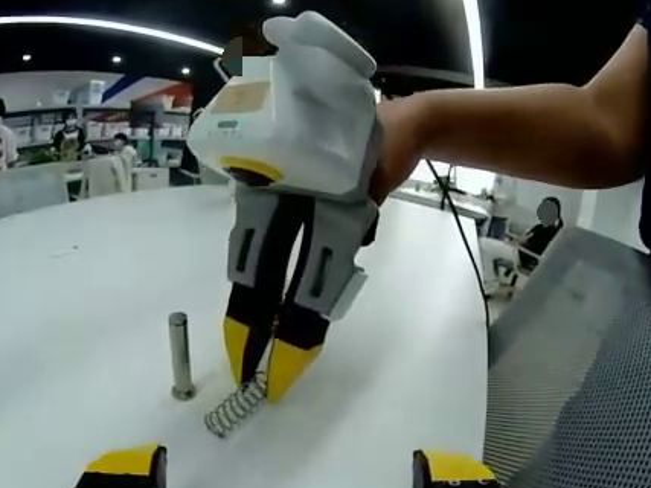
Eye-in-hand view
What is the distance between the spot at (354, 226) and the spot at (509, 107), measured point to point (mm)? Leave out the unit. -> 165
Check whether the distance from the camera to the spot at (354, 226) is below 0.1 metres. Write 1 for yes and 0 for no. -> 0
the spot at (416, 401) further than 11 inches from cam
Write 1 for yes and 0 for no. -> 0
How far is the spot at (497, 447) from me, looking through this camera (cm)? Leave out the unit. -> 20.8
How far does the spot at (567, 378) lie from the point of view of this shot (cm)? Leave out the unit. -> 20.1
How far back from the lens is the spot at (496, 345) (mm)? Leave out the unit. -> 345
